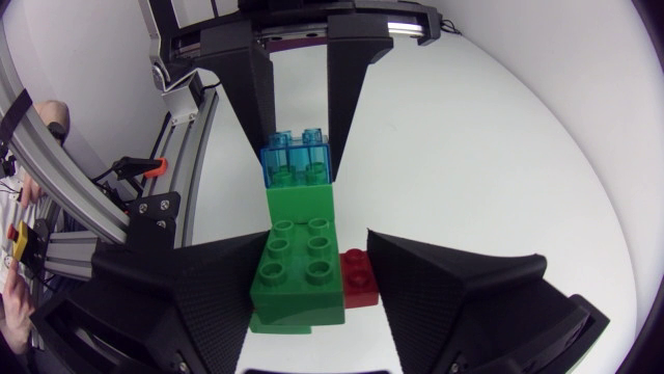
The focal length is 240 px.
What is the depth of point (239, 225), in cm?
27.6
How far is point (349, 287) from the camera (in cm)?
9.2
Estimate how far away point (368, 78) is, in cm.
47.6
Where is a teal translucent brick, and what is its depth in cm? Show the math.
Pixel: (294, 156)
Edges: (261, 160), (327, 155)
Apparent size = √((327 − 261)² + (160 − 155)²) = 66 px
Physical size ≈ 3.2 cm
Distance from the camera = focal length × physical size ÷ apparent size = 240 × 3.2 ÷ 66 = 11.6 cm
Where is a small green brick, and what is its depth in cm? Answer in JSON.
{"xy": [259, 328], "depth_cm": 9.3}
